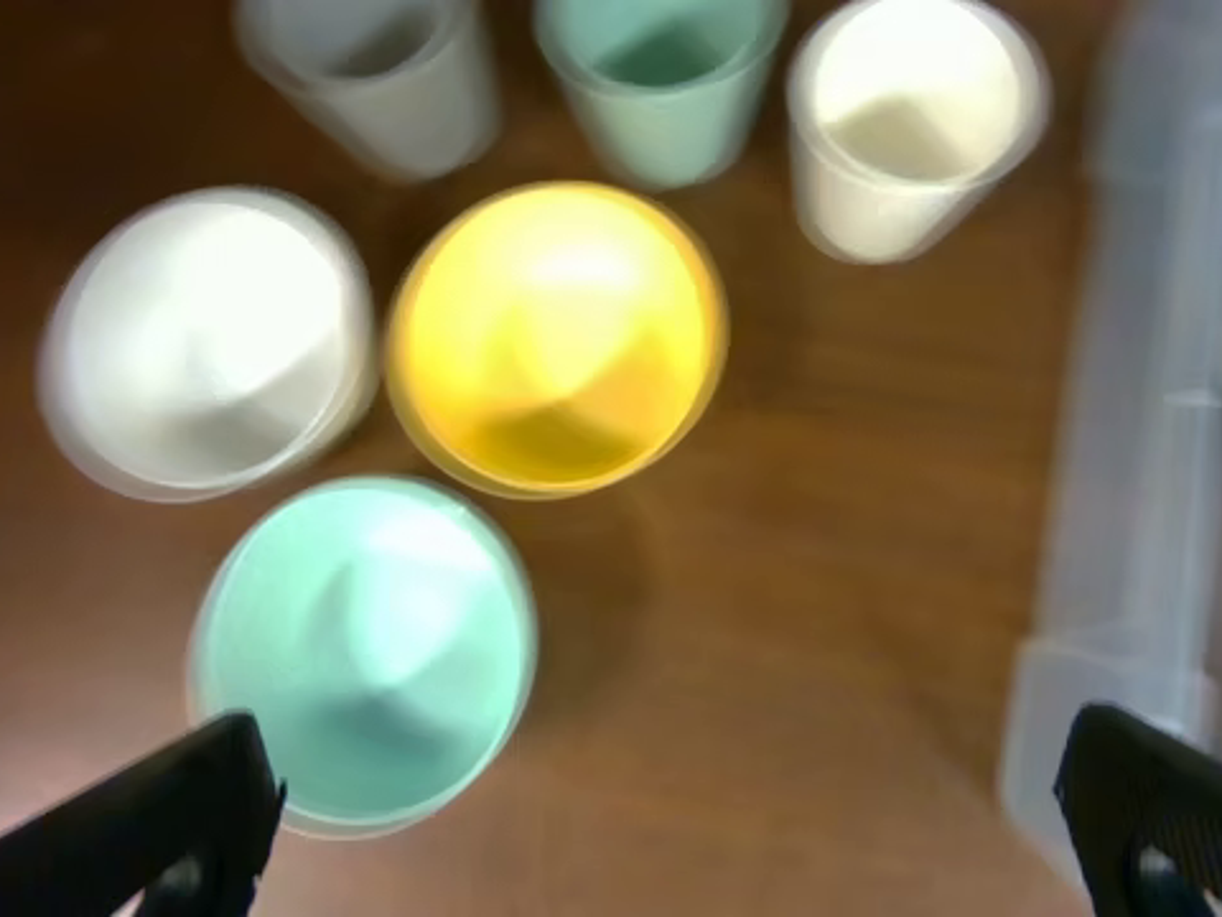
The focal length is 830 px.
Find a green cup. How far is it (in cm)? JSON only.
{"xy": [365, 640], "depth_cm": 33.4}
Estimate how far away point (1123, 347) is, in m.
0.347
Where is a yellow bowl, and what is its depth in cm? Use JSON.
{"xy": [558, 314], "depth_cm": 35.4}
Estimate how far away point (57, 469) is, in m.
0.355
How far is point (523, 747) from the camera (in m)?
0.327
